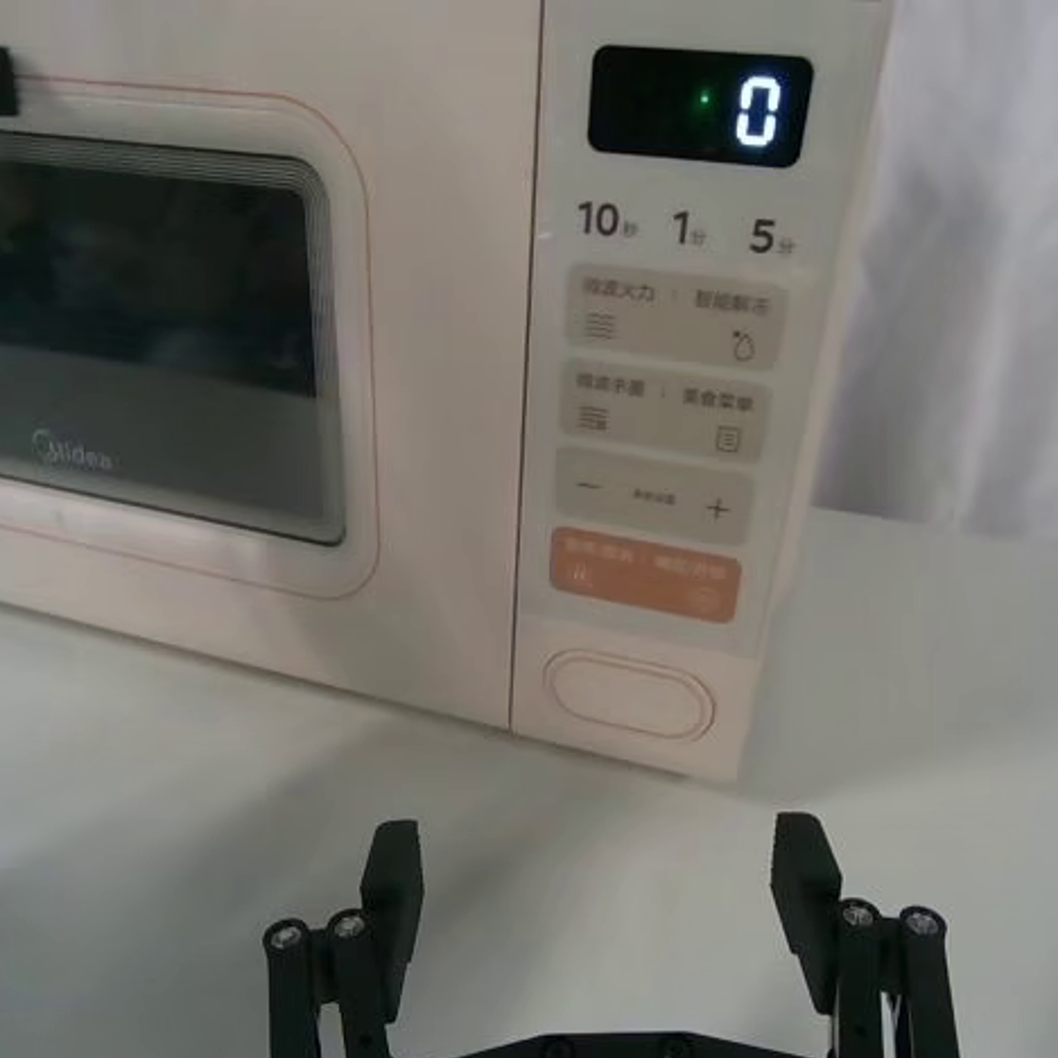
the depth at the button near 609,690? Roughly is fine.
12 in.

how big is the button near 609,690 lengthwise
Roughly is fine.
2 in.

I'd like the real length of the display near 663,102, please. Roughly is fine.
2 in.

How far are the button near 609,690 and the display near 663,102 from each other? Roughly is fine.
7 in.

